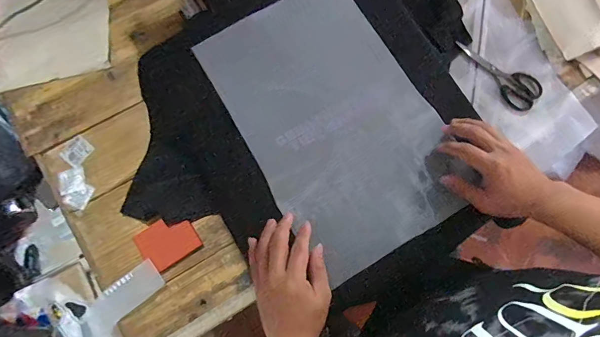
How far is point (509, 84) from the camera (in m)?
0.680
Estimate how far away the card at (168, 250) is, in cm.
60.5
